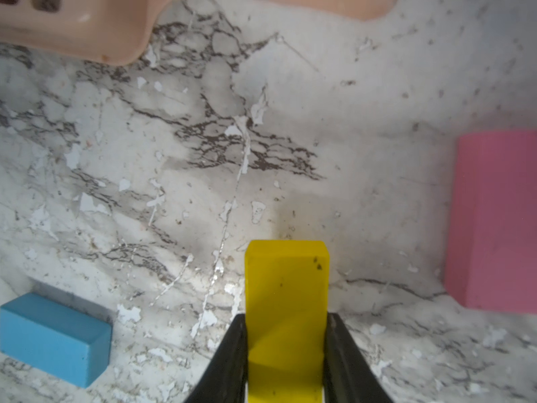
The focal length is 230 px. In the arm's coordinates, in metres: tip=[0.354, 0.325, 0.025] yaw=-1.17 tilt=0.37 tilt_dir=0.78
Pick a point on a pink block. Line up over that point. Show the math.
Pink block: at (508, 223)
Spot straight below the gripper: (282, 329)
Gap right in the image: about 0.079 m
Gap up in the image: about 0.045 m
Image right, in the arm's axes = (cos(yaw), sin(yaw)) = (cos(-1.17), sin(-1.17)) = (0.390, -0.921)
Image up, in the arm's axes = (-sin(yaw), cos(yaw)) = (0.921, 0.390)
Move = gap right * image right + gap up * image up = 0.079 * (0.390, -0.921) + 0.045 * (0.921, 0.390) = (0.072, -0.055) m
Target = tip + move = (0.354, 0.325) + (0.072, -0.055) = (0.426, 0.270) m
Length of the move = sqrt(0.072^2 + (-0.055)^2) = 0.091 m
Lined up to begin with (within 0.02 m)? 0.091 >= 0.02, so no
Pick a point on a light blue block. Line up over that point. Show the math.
Light blue block: at (53, 336)
Spot straight below the gripper: (282, 329)
Gap right in the image: about -0.123 m
Gap up in the image: about -0.021 m
Image right, in the arm's axes = (cos(yaw), sin(yaw)) = (cos(-1.17), sin(-1.17)) = (0.390, -0.921)
Image up, in the arm's axes = (-sin(yaw), cos(yaw)) = (0.921, 0.390)
Move = gap right * image right + gap up * image up = -0.123 * (0.390, -0.921) + (-0.021) * (0.921, 0.390) = (-0.067, 0.105) m
Target = tip + move = (0.354, 0.325) + (-0.067, 0.105) = (0.287, 0.430) m
Length of the move = sqrt((-0.067)^2 + 0.105^2) = 0.125 m
Lined up to begin with (within 0.02 m)? 0.125 >= 0.02, so no
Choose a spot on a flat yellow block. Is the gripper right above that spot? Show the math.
Flat yellow block: at (287, 296)
Spot straight below the gripper: (282, 329)
Gap right in the image: about 0.003 m
Gap up in the image: about 0.020 m
Image right, in the arm's axes = (cos(yaw), sin(yaw)) = (cos(-1.17), sin(-1.17)) = (0.390, -0.921)
Image up, in the arm's axes = (-sin(yaw), cos(yaw)) = (0.921, 0.390)
Move = gap right * image right + gap up * image up = 0.003 * (0.390, -0.921) + 0.020 * (0.921, 0.390) = (0.020, 0.005) m
Target = tip + move = (0.354, 0.325) + (0.020, 0.005) = (0.374, 0.330) m
Length of the move = sqrt(0.020^2 + 0.005^2) = 0.021 m
Lined up (within 0.02 m)? 0.021 >= 0.02, so no
